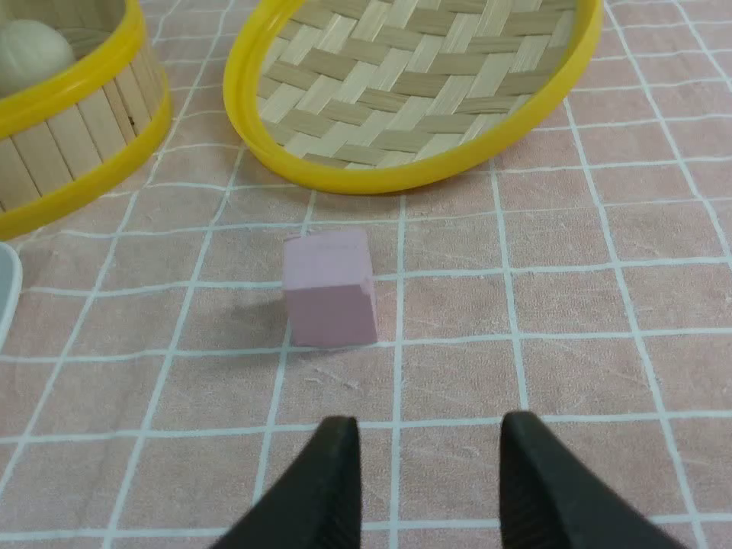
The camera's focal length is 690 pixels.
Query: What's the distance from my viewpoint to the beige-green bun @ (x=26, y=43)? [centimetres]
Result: The depth is 39.2 cm.
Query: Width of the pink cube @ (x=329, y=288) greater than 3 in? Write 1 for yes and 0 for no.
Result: 0
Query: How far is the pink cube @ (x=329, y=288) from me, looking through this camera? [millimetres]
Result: Its depth is about 266 mm.
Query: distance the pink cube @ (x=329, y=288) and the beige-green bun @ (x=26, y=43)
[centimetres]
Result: Around 26.2 cm.
